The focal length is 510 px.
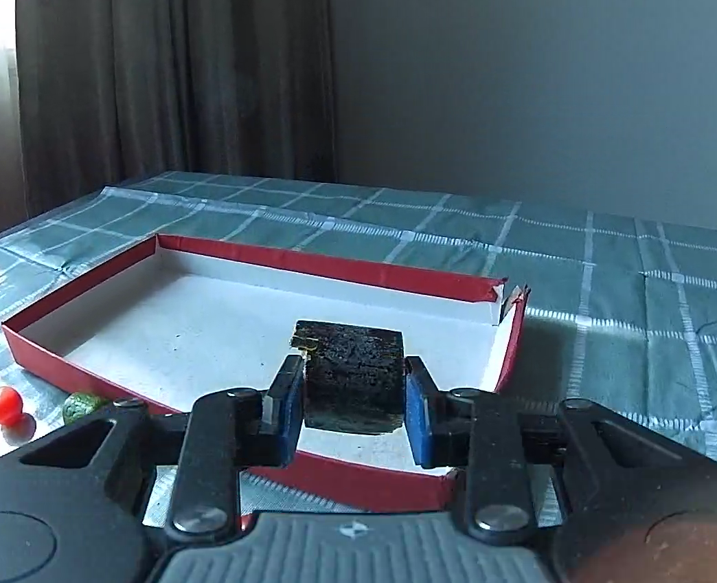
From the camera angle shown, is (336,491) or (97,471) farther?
(336,491)

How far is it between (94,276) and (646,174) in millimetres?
1044

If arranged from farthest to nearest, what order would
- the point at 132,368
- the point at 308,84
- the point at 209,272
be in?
the point at 308,84
the point at 209,272
the point at 132,368

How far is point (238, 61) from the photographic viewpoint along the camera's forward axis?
3.779ft

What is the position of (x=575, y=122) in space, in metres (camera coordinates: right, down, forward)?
(0.483, -0.365, 1.020)

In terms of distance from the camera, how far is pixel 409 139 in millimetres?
1302

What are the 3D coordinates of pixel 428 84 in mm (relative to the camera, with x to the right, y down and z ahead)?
(176, -513, 1206)

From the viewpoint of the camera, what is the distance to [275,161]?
52.15 inches

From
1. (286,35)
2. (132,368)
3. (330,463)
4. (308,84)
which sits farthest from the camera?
(308,84)

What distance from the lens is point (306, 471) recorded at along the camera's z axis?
227 millimetres

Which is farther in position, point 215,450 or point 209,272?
point 209,272

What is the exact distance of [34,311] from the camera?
1.099ft

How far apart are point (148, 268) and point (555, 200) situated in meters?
0.962

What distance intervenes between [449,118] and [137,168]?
0.748 meters

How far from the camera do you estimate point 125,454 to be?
74 mm

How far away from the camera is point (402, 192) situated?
66.4cm

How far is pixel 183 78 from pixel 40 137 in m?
0.360

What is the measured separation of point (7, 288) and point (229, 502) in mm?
502

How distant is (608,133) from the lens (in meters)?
0.982

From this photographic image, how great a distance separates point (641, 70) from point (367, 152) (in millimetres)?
774

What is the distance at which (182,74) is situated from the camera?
103.4cm

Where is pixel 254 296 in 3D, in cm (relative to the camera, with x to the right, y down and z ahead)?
(-8.5, 0.5, 41.7)

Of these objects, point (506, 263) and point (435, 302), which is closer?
point (435, 302)
